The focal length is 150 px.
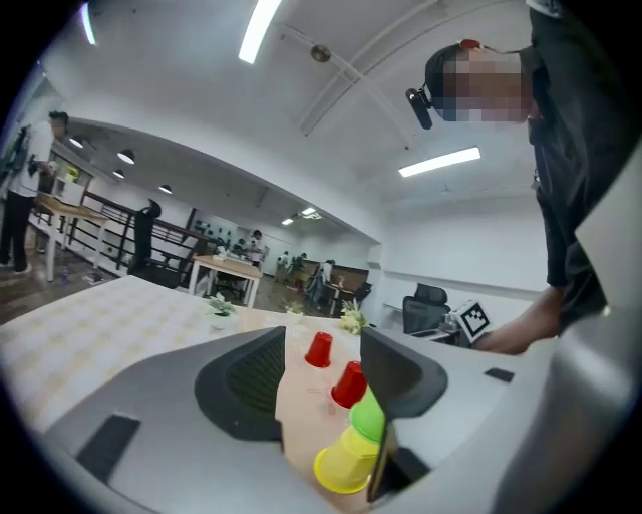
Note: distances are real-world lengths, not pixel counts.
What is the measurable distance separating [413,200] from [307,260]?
3.845 metres

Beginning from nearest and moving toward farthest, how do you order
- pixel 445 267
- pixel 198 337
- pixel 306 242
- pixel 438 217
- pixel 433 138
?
pixel 198 337
pixel 433 138
pixel 445 267
pixel 438 217
pixel 306 242

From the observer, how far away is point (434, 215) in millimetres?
2889

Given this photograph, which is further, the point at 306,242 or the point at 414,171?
the point at 306,242

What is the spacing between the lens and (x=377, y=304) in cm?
342.6

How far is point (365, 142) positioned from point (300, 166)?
1301 millimetres

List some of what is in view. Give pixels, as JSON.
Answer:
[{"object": "green cup", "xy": [370, 415]}]

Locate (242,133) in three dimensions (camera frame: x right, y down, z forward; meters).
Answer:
(-1.363, -2.041, 1.931)

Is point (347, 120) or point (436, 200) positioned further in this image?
point (436, 200)

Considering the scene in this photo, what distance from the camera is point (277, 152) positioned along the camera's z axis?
7.509ft

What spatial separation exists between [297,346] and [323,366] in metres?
0.113

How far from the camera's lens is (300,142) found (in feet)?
8.191

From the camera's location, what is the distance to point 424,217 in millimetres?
3081

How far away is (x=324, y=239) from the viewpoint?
5.698m

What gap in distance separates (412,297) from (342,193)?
2.517 m

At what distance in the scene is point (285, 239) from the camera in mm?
5454

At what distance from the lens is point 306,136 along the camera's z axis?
2510mm

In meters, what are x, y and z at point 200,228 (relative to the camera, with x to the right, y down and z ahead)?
(-5.305, -1.155, 5.373)
